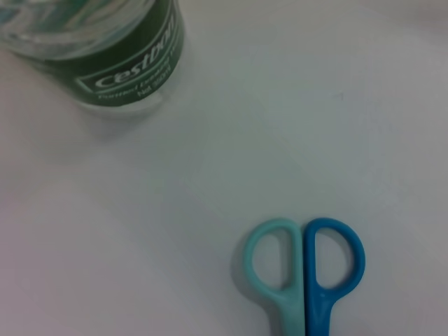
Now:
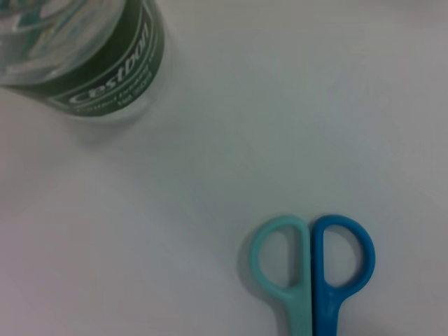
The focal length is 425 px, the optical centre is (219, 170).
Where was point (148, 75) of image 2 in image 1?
[167, 69]
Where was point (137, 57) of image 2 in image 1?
[162, 46]
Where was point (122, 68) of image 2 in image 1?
[148, 55]
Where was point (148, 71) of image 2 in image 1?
[168, 64]
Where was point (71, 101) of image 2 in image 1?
[96, 84]
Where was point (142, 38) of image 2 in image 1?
[168, 29]
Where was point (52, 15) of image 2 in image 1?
out of view
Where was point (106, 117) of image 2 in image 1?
[123, 108]
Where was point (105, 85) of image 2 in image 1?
[130, 70]
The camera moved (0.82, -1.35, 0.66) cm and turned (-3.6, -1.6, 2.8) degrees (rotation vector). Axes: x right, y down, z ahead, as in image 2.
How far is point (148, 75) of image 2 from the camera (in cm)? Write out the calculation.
Match in image 1: (167, 69)
Lens distortion: small
Without the rotation = (167, 69) rotated by (3.6, 1.6, -2.8) degrees = (173, 43)
Shift in y = 43 - 75 = -32 px
Pixels from centre = 43 - 170 = -127 px
Depth = (focal length * move down - pixels from centre * move ahead) / shift = (425 * (-1.35) - (-127) * 0.66) / (-32) = (-573.75 - (-83.82)) / (-32) = -489.93 / (-32) = 15.3 cm
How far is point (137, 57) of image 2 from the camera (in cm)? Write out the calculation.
Match in image 1: (162, 46)
Lens distortion: small
Without the rotation = (162, 46) rotated by (3.6, 1.6, -2.8) degrees = (166, 20)
Shift in y = 20 - 57 = -37 px
Pixels from centre = 20 - 170 = -150 px
Depth = (focal length * move down - pixels from centre * move ahead) / shift = (425 * (-1.35) - (-150) * 0.66) / (-37) = (-573.75 - (-99)) / (-37) = -474.75 / (-37) = 12.8 cm
